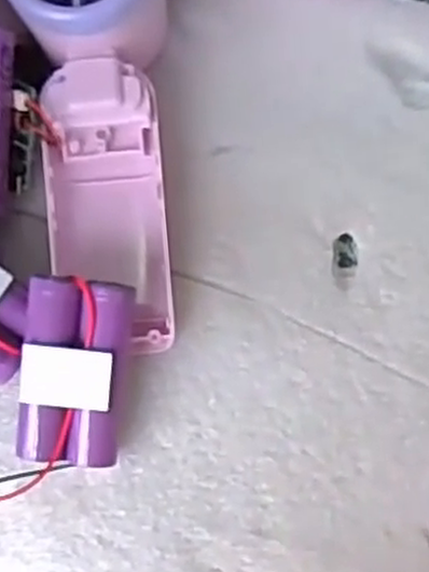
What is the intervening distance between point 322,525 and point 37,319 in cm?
12.7

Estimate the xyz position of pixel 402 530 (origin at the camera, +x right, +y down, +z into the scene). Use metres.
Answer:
(0.070, 0.091, 0.287)

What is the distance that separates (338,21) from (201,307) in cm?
13.6

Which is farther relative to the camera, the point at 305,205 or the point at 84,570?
the point at 305,205

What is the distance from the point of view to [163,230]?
30.8cm

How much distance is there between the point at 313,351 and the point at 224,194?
0.072m

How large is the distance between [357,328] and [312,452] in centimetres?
5.2

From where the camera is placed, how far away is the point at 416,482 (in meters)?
0.293

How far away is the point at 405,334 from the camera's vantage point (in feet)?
1.023

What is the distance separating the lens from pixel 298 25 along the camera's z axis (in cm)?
35.2

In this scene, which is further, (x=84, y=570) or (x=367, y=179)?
(x=367, y=179)

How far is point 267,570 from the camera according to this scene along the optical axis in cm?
28.3

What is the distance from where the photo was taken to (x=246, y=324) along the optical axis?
313 millimetres

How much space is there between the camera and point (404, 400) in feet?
0.996

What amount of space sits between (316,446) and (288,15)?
18.0 cm

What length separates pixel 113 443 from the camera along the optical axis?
293mm

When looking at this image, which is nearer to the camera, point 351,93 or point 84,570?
point 84,570

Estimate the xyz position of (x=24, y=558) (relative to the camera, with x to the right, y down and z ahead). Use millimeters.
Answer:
(-70, 100, 290)

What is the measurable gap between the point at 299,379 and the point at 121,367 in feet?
0.227

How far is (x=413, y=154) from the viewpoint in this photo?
33.6 centimetres

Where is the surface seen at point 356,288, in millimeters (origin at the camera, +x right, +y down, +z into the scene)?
(56, 1, 320)
